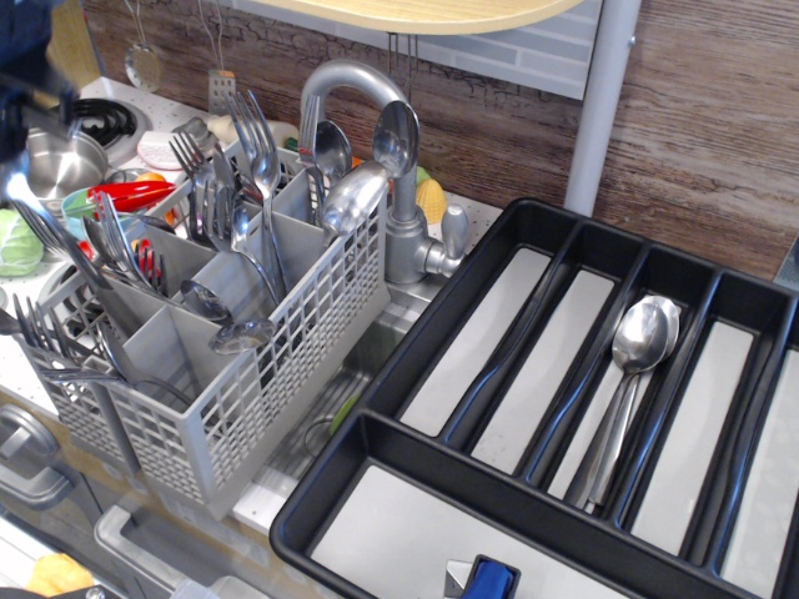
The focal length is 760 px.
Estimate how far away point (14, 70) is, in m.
0.347
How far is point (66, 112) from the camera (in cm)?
35.8
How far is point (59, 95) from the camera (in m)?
0.347
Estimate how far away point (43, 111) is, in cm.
36.2
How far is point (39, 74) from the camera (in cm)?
35.1
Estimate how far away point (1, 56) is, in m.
0.349
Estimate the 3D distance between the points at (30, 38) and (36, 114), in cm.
3.7
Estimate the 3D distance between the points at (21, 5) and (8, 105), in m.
0.046
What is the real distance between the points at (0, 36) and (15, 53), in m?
0.015
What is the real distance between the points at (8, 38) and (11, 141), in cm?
6.4
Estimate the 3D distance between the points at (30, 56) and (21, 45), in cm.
0.7
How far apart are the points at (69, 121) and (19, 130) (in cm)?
4.6
